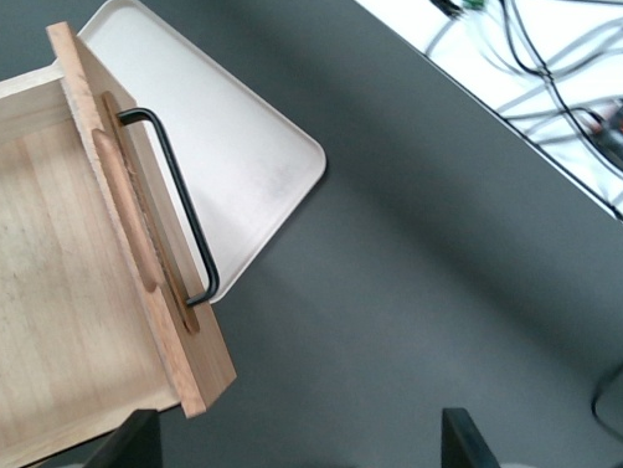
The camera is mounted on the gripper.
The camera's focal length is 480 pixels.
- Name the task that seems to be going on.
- Possibly opening or closing a drawer.
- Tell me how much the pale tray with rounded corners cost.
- I can't tell the tray's price from a photo.
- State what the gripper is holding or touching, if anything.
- The gripper doesn't appear to be holding or touching anything.
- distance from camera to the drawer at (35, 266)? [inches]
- 17 inches.
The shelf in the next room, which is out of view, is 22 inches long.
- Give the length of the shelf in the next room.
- 22 inches
